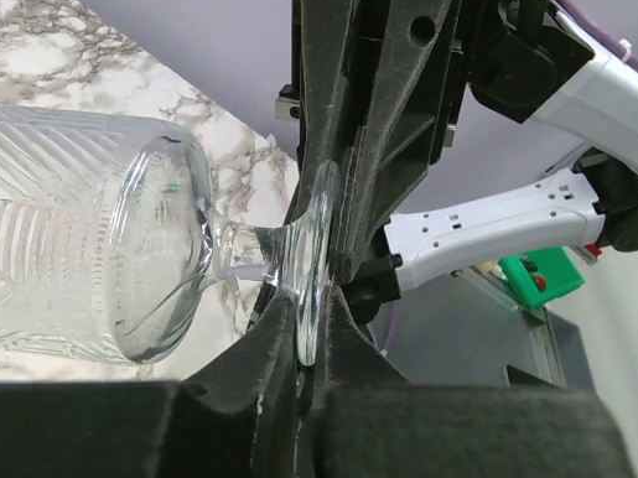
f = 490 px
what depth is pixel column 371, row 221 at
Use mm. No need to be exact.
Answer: 169 mm.
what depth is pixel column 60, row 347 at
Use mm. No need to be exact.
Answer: 116 mm.
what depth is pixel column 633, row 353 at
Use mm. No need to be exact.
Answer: 2224 mm.
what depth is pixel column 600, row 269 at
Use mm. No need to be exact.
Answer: 2615 mm.
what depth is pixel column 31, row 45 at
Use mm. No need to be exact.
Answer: 533 mm.
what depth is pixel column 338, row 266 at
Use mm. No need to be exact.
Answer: 148 mm.
